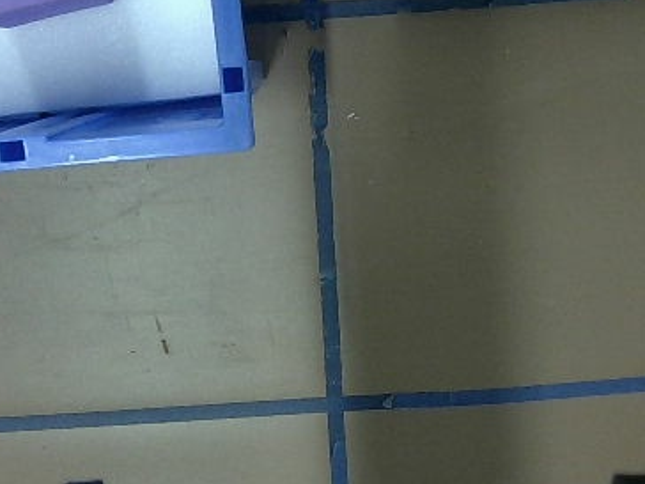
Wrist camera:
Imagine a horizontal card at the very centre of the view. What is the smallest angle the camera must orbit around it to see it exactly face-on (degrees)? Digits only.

13

